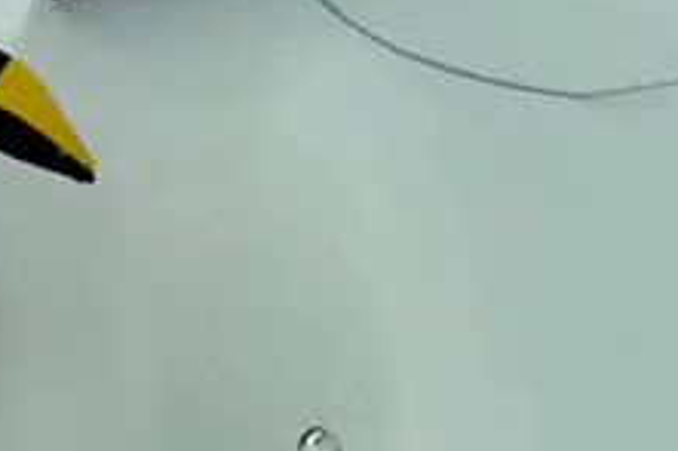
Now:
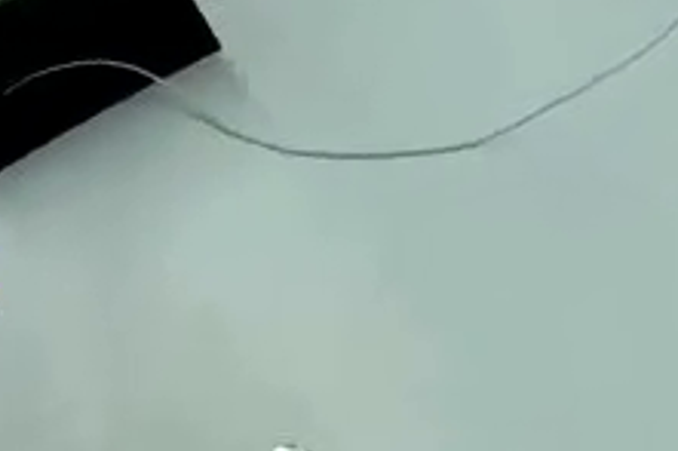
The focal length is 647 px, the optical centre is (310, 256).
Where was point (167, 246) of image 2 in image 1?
[235, 120]
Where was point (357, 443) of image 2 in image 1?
[371, 395]
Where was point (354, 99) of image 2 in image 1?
[469, 6]
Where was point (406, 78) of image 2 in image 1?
out of view
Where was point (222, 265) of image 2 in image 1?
[286, 157]
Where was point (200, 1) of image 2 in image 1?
out of view
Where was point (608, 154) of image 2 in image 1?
out of view
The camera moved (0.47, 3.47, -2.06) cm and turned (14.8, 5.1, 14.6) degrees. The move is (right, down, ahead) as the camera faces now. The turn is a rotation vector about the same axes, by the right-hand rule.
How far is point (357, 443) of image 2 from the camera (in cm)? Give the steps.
Same point in image 1: (371, 395)
Lens distortion: small
Without the rotation = (371, 395) rotated by (-14.8, -5.1, -14.6) degrees = (375, 566)
Parallax in y = 566 - 443 = 123 px
Pixels from centre = 566 - 256 = 310 px
Depth = (focal length * move down - pixels from centre * move ahead) / parallax = (647 * 3.47 - 310 * (-2.06)) / 123 = (2245.09 - (-638.6)) / 123 = 2883.69 / 123 = 23.4 cm
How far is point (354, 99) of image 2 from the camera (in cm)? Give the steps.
Same point in image 1: (469, 6)
Lens distortion: too large to triangulate
Depth: about 41.9 cm
